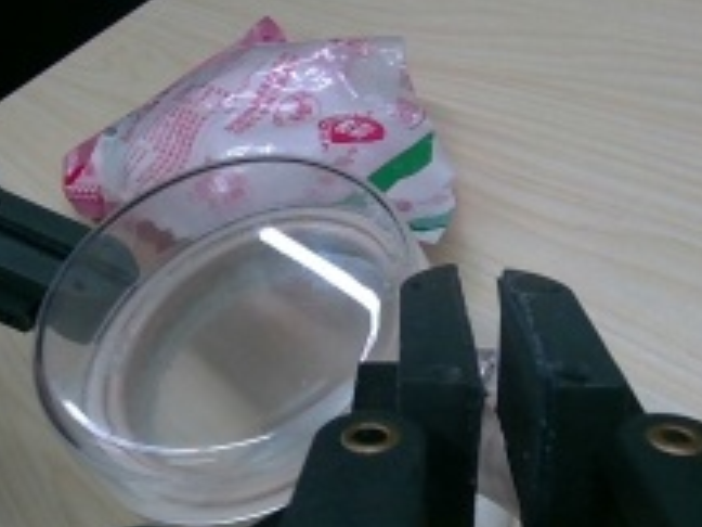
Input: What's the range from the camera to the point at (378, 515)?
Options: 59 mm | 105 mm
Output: 59 mm
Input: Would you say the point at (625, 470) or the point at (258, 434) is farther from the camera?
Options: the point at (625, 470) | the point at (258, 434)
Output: the point at (258, 434)
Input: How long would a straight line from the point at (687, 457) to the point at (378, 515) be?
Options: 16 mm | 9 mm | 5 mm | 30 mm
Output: 30 mm
